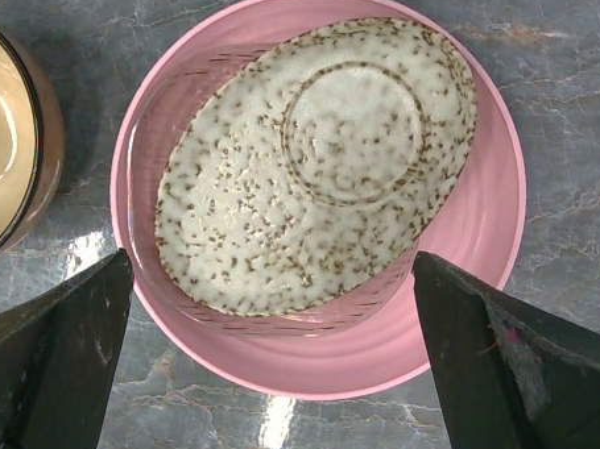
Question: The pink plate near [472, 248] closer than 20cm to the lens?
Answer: no

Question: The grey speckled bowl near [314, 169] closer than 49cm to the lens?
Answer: yes

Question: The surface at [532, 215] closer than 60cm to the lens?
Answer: yes

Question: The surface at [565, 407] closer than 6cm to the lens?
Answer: no

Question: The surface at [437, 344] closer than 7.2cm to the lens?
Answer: no

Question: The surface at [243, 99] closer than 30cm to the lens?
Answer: yes

